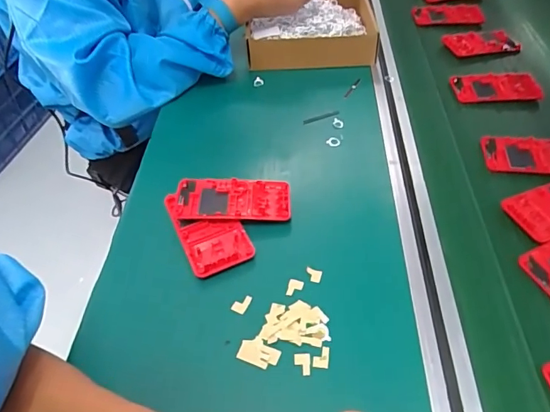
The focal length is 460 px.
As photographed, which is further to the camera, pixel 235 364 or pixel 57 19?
pixel 57 19

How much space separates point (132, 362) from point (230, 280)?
10.9cm

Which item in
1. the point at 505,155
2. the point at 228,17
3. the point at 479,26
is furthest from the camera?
the point at 479,26

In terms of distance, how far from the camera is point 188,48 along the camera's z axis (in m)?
0.634

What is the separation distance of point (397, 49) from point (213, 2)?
1.001 ft

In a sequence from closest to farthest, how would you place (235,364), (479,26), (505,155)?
(235,364) → (505,155) → (479,26)

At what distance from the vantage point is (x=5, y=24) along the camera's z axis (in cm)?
74.3

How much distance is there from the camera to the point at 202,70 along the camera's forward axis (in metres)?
0.651

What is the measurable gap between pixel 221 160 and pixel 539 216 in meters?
0.419

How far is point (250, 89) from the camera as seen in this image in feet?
2.233

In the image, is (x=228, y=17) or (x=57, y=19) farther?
(x=228, y=17)

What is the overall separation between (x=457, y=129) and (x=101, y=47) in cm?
49.7

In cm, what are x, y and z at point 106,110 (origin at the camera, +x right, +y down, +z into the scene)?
(-23.3, -13.4, 64.3)

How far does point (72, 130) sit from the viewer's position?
2.676ft

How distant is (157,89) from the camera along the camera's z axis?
642mm

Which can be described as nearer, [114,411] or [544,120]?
[114,411]

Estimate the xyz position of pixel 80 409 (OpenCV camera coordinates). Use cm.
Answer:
(-11.6, 12.1, 29.0)

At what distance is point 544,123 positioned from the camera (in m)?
0.632

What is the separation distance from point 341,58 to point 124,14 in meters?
0.322

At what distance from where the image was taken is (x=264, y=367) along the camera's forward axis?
0.396 metres

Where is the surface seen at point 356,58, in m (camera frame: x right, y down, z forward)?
(0.125, -0.228, 0.685)

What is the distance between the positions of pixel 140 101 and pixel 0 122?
1.242 m

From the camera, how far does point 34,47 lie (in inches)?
24.17
